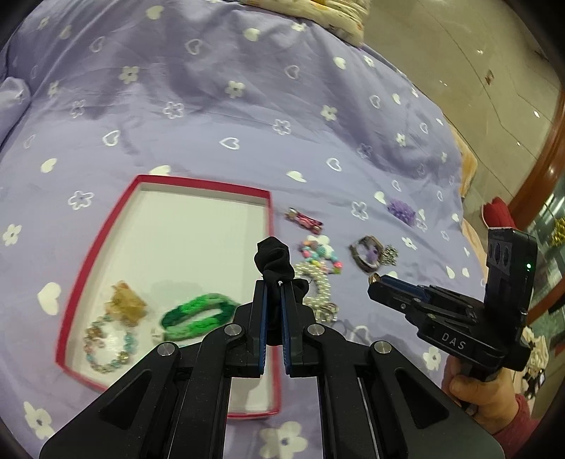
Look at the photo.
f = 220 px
> Camera distance of the spot at pixel [141, 187]?
(A) 872 mm
(B) 291 mm
(C) 504 mm
(D) 168 mm
(B) 291 mm
> Looking at this photo, is the spot at pixel [395, 141] farther from the camera than the spot at pixel [342, 367]?
(A) No
(B) Yes
(B) Yes
> At what distance from the camera does the spot at pixel [191, 154] appear?
(A) 1576 mm
(B) 581 mm
(C) 353 mm
(D) 957 mm
(C) 353 mm
> Any idea how far the spot at pixel [227, 291] is from the spot at pixel [141, 187]?
(A) 456 mm
(B) 213 mm
(C) 47 mm
(D) 100 mm
(B) 213 mm
> How far away does the spot at pixel [227, 291] sit from the point where this was shot?
(A) 229 mm
(B) 122 mm
(A) 229 mm
> What's the z-distance of the spot at pixel [292, 322] from the camera?
(A) 48 mm
(B) 84 mm
(B) 84 mm
> From the camera, how far is the spot at pixel [125, 280]?
(A) 325 mm
(B) 530 mm
(C) 200 mm
(C) 200 mm
